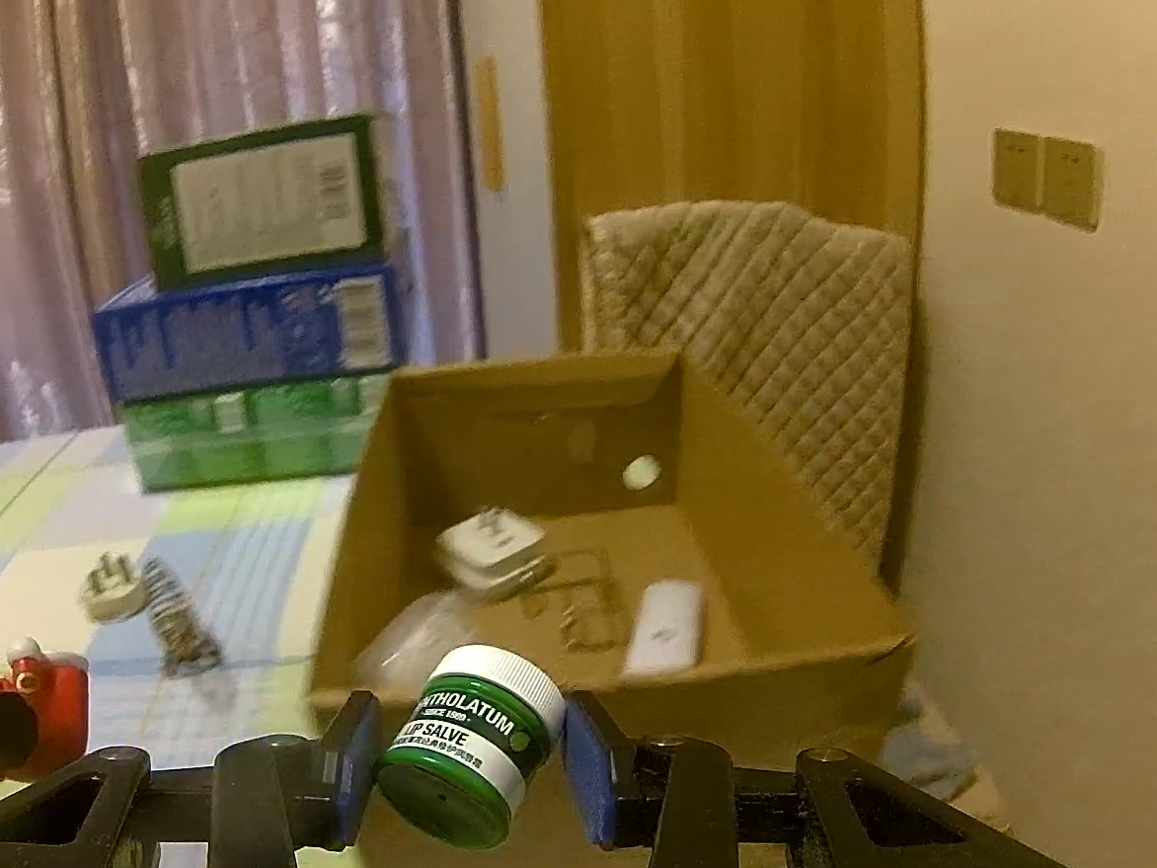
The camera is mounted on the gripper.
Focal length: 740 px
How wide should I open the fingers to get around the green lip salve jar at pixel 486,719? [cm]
2.4 centimeters
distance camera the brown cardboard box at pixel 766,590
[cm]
38.0 centimeters
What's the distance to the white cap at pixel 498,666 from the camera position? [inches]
5.4 inches
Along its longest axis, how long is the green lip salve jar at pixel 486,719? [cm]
3.7 centimeters
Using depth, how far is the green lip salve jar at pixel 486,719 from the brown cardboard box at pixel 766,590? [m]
0.299 meters
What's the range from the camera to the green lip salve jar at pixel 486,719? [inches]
5.0 inches
